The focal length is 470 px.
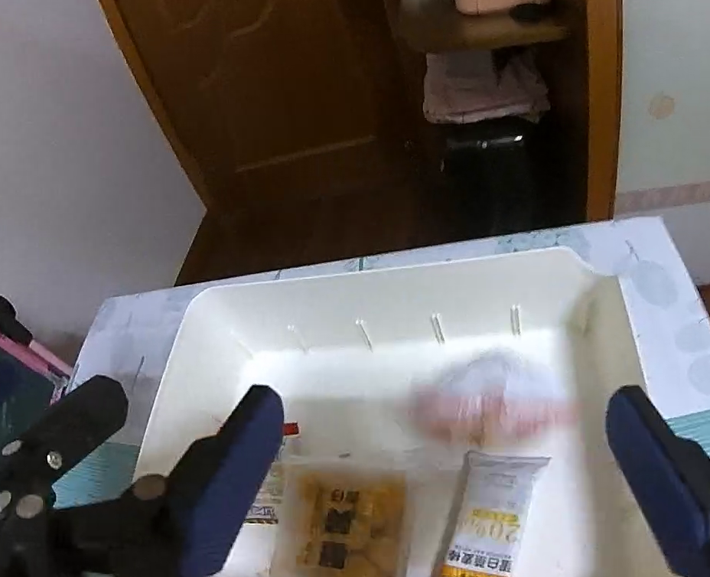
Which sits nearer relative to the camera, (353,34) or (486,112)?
(486,112)

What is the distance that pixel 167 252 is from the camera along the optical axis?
1.49 metres

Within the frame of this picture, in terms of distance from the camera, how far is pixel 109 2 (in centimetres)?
111.7

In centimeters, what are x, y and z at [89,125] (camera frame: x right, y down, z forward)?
(-79.5, -44.4, 114.3)

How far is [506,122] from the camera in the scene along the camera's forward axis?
96.4 centimetres

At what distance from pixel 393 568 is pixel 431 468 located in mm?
84

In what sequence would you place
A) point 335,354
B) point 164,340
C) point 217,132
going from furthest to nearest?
point 217,132
point 164,340
point 335,354

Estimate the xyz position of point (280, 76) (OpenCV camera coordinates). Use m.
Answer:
(-0.250, -0.637, 1.322)

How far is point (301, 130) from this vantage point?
1.47m

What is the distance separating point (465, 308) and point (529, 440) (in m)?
0.10

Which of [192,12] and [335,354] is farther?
[192,12]

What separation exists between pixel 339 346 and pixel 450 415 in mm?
110

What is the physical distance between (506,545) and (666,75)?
736 millimetres

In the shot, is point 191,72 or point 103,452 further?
point 191,72

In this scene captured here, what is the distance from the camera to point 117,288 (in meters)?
1.25

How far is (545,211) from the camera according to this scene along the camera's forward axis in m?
1.10

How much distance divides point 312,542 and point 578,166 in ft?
2.58

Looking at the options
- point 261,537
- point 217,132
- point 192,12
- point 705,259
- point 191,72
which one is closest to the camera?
point 261,537

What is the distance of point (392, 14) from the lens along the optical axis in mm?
1115

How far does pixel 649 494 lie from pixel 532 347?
10.47 inches

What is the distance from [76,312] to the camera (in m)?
1.08

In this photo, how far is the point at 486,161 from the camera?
1012mm

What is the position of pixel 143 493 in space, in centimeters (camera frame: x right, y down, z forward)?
(-4.2, 3.8, 7.6)
